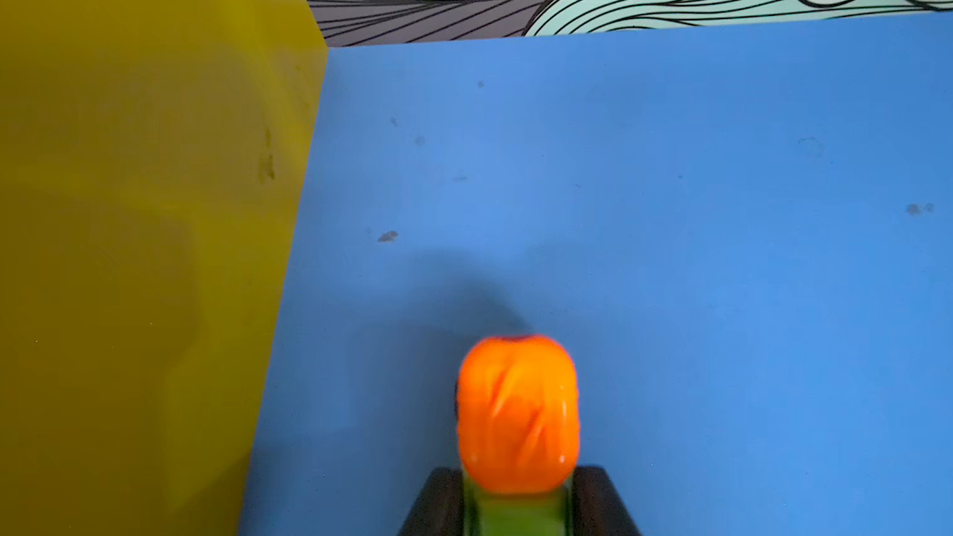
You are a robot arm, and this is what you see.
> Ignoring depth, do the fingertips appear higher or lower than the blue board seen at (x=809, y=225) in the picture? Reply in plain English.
In the picture, the fingertips appear lower than the blue board seen at (x=809, y=225).
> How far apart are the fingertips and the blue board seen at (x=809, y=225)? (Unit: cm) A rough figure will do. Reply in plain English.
The distance from the fingertips to the blue board is 13 centimetres.
